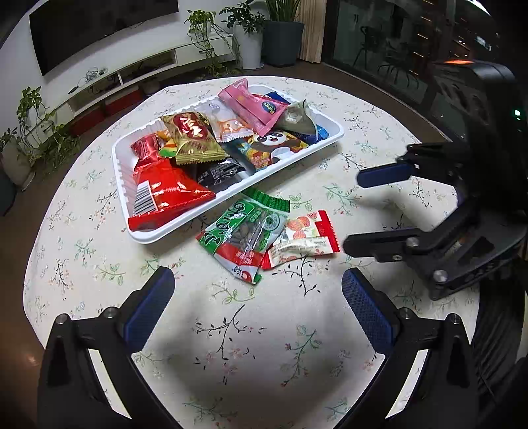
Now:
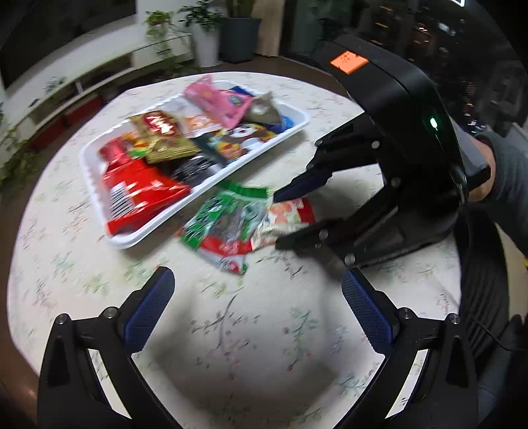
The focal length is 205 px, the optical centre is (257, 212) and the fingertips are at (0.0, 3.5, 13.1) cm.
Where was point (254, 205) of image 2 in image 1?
[275, 217]
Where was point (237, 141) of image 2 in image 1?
[267, 149]
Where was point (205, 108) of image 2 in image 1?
[239, 113]
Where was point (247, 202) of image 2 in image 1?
[270, 213]
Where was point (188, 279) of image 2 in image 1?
[201, 282]
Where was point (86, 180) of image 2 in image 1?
[116, 172]
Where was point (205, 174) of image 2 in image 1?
[232, 180]
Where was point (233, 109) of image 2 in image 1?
[267, 116]
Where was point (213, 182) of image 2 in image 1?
[237, 189]
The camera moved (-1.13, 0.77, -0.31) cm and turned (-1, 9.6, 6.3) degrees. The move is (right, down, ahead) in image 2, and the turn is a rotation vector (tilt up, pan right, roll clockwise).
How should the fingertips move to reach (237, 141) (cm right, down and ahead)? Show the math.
Same point in image 1: (267, 149)
Lens distortion: too large to triangulate
Depth ≈ 22.9 cm
Right of the camera ≈ -2.4 cm
Down from the camera ≈ -8.3 cm
From the fingertips = (right, down, depth) - fingertips = (-2.4, -8.3, 22.9) - (0.0, 3.5, 13.1) = (-2.4, -11.8, 9.8) cm
Between the fingers? no
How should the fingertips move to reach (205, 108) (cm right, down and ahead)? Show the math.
Same point in image 1: (239, 113)
Lens distortion: too large to triangulate
Depth ≈ 25.2 cm
Right of the camera ≈ -7.2 cm
Down from the camera ≈ -14.4 cm
From the fingertips = (right, down, depth) - fingertips = (-7.2, -14.4, 25.2) - (0.0, 3.5, 13.1) = (-7.2, -17.9, 12.1) cm
Between the fingers? no
